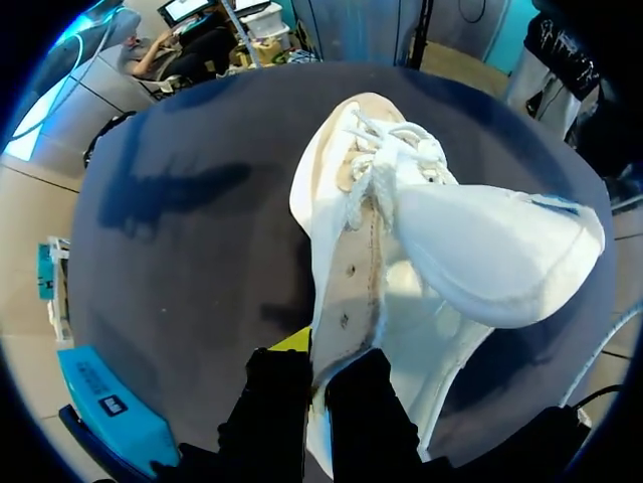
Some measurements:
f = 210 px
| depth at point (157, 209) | 10 inches |
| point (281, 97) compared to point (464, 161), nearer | point (464, 161) |
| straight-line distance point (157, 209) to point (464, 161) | 16 inches |
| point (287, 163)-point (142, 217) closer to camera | point (287, 163) |
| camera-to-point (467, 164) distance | 7 inches |
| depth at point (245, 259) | 8 inches |
